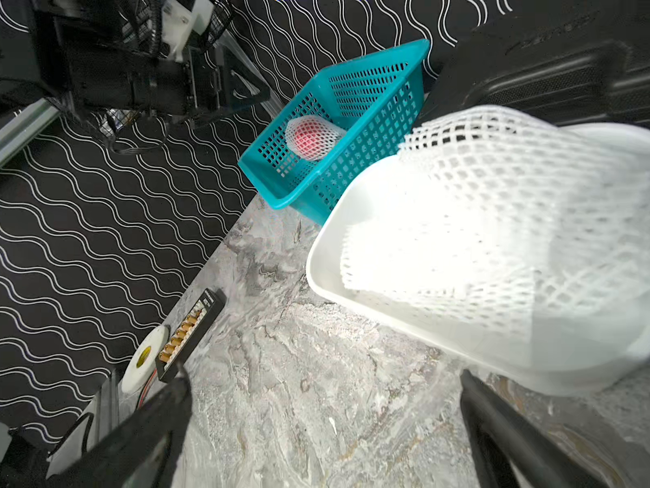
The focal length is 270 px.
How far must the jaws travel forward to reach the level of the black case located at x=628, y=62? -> 15.5 centimetres.
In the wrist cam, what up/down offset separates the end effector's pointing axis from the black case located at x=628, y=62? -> 10.5 centimetres up.
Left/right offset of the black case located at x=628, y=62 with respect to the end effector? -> 20.3 centimetres right.
